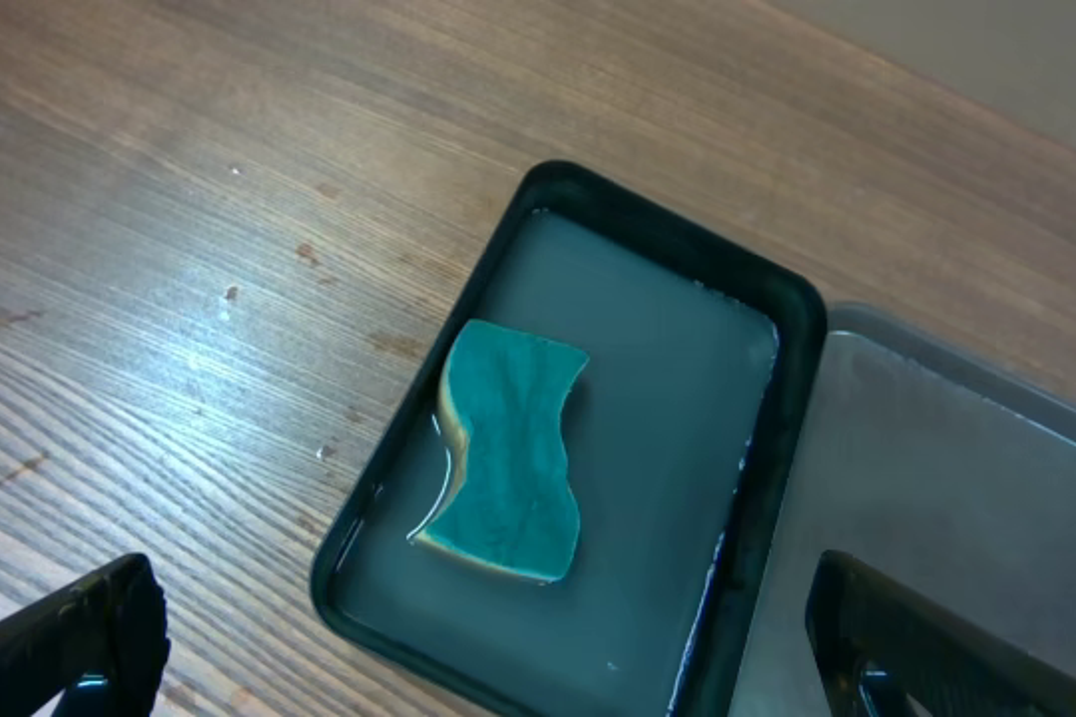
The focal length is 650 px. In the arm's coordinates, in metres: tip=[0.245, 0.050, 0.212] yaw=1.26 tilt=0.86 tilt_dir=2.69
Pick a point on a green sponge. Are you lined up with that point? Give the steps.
Green sponge: pixel (501, 520)
Spot straight below the gripper: (405, 614)
Error right in the image ≈ 0.039 m
Error up in the image ≈ 0.041 m
Image right, in the arm's axes = (cos(yaw), sin(yaw)) = (cos(1.26), sin(1.26)) = (0.306, 0.952)
Image up, in the arm's axes = (-sin(yaw), cos(yaw)) = (-0.952, 0.306)
Move = error right × image right + error up × image up = 0.039 × (0.306, 0.952) + 0.041 × (-0.952, 0.306) = (-0.027, 0.050) m
Target = tip + move = (0.245, 0.050) + (-0.027, 0.050) = (0.218, 0.100) m
Distance to move = √((-0.027)² + 0.050²) = 0.057 m
Lined up (within 0.02 m)? 0.057 ≥ 0.02, so no
